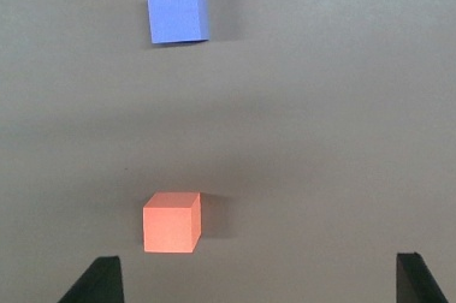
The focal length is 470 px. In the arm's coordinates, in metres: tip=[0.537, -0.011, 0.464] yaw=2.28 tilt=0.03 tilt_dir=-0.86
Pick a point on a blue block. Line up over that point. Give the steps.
Blue block: at (176, 12)
Where the gripper would land: (288, 97)
Gap right in the picture ≈ -0.130 m
Gap up in the picture ≈ 0.110 m
Picture right, in the arm's axes = (cos(yaw), sin(yaw)) = (cos(2.28), sin(2.28)) = (-0.651, 0.759)
Picture up, in the arm's axes = (-sin(yaw), cos(yaw)) = (-0.759, -0.651)
Move = gap right * picture right + gap up * picture up = -0.130 * (-0.651, 0.759) + 0.110 * (-0.759, -0.651) = (0.001, -0.170) m
Target = tip + move = (0.537, -0.011) + (0.001, -0.170) = (0.538, -0.181) m
Distance to move = sqrt(0.001^2 + (-0.170)^2) = 0.170 m
Lined up already (within 0.02 m)? 0.170 >= 0.02, so no
